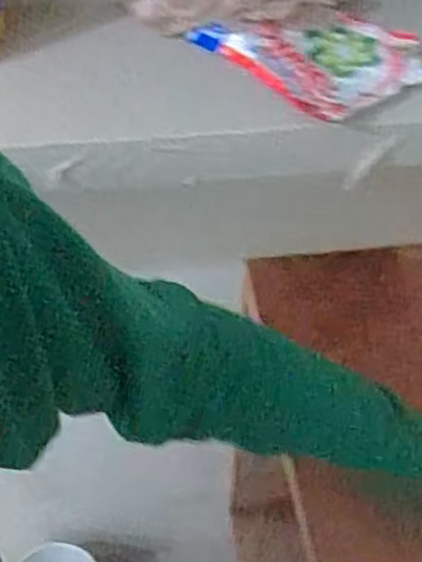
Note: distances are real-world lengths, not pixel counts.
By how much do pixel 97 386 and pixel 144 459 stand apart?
3.698ft

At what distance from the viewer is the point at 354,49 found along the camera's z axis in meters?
0.542

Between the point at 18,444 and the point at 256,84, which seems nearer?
the point at 18,444

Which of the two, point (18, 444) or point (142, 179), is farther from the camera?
point (142, 179)

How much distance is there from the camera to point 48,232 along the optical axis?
0.899 feet

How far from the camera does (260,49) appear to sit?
0.522m

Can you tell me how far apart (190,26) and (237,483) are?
1.005m

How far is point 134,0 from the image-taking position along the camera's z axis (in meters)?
0.562

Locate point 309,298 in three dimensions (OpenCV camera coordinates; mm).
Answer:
(113, 22, 819)

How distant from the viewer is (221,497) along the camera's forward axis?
1374 millimetres

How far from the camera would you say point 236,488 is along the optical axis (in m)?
1.368

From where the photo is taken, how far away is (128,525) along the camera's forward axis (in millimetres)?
1393

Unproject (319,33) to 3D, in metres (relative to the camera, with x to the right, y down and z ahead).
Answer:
(0.081, -0.183, 0.546)

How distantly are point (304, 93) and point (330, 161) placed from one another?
0.052 m

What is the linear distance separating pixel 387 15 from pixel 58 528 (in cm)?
113.6

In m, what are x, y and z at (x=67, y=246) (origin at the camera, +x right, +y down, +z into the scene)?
(-0.055, -0.012, 0.280)

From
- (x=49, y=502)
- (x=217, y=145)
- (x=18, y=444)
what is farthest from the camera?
(x=49, y=502)

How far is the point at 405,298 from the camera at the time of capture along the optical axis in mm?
791

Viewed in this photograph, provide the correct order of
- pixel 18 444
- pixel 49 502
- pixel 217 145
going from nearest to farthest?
pixel 18 444
pixel 217 145
pixel 49 502

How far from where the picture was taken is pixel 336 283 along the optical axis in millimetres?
814

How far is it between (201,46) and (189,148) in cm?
9.7

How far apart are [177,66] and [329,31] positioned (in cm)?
11.8
